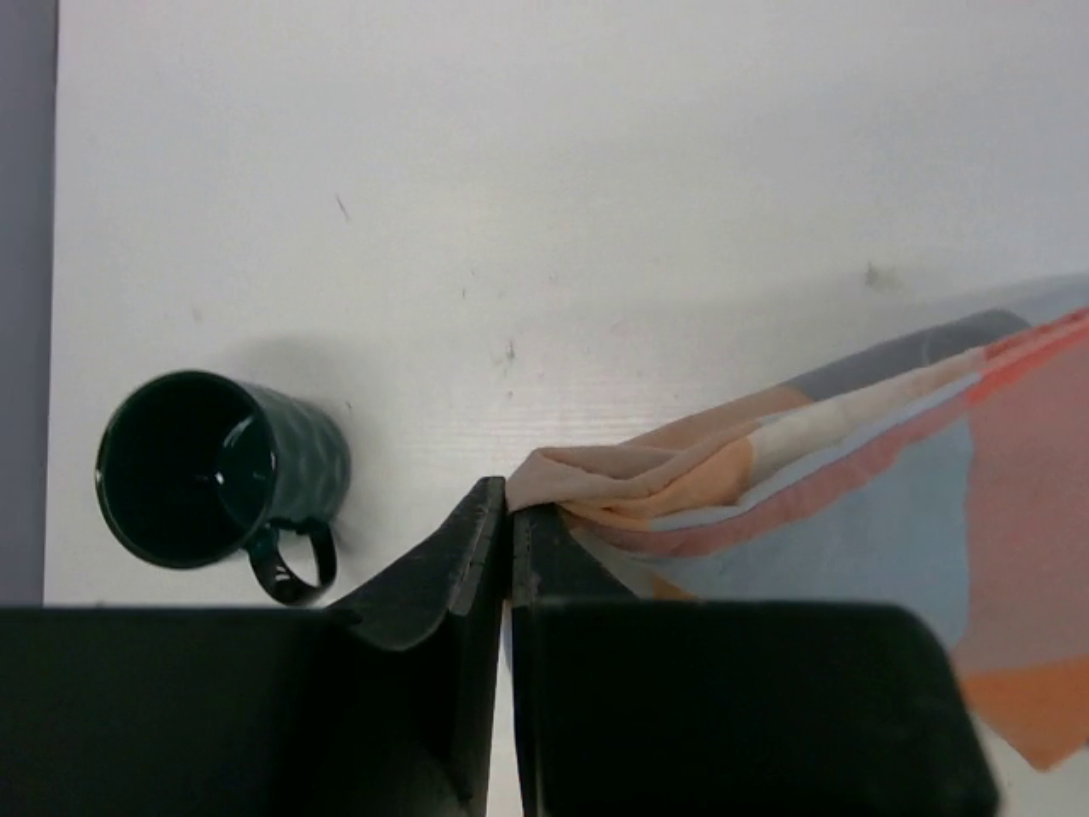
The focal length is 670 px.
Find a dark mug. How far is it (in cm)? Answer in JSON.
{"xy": [216, 463], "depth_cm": 36.8}
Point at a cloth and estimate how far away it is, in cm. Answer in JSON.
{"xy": [909, 475], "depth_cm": 29.3}
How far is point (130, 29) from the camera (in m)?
0.423
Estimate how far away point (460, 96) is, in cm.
38.0
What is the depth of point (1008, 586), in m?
0.293
